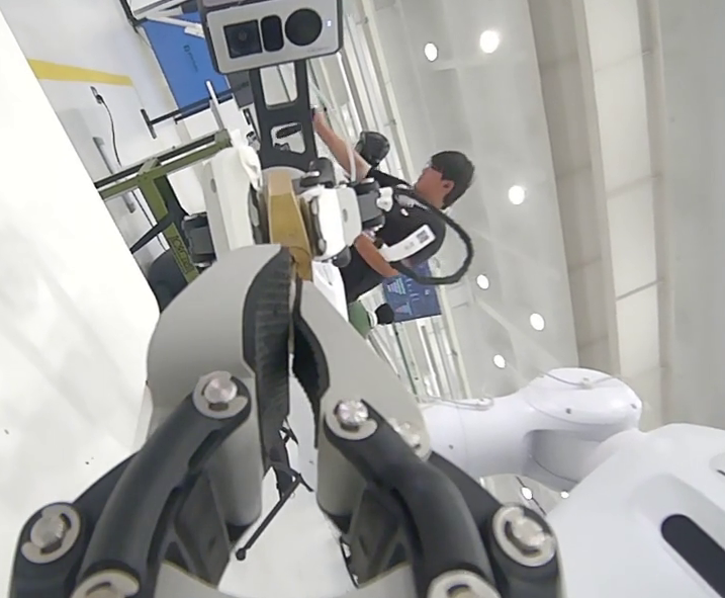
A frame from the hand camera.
Does pixel 487,432 appear closer to the camera than the brass padlock at 283,223 in this picture? Reply YES or NO.
Answer: NO.
From the viewpoint of this shot, is pixel 232,429 under 4.7 inches away? Reply YES or NO.
Answer: YES.
Estimate depth: pixel 509,351. Measure in inches. A rough figure will do.
Answer: 245
So how far is the brass padlock at 283,223 from pixel 487,432 (inches)? A rough figure will do.
Answer: 19
Depth to pixel 536,197, please. Measure in inches. A rough figure will do.
Answer: 195
Identify whichever of pixel 621,301 and pixel 289,361 lies farther from the camera.
Answer: pixel 621,301
Depth estimate for pixel 124,357, please. Measure in inches. A rough figure will do.
Answer: 20
